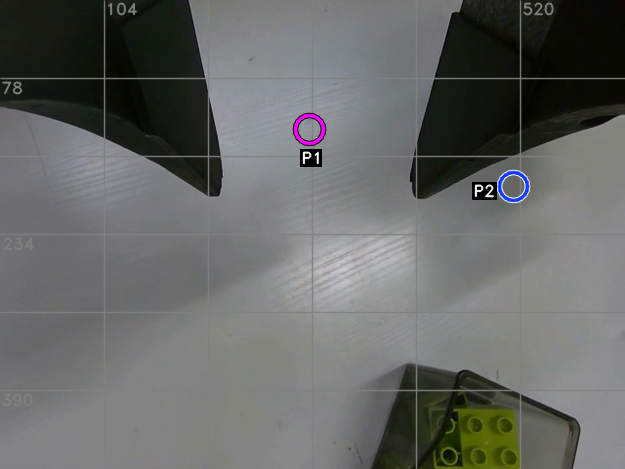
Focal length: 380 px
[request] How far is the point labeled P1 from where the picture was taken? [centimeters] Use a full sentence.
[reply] The point labeled P1 has a depth from the camera of 27.7 cm.
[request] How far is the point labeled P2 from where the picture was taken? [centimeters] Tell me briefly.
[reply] The depth of the point labeled P2 is 30.7 cm.
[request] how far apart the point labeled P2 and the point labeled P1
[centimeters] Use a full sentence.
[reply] The actual distance between the point labeled P2 and the point labeled P1 is close to 17.2 cm.
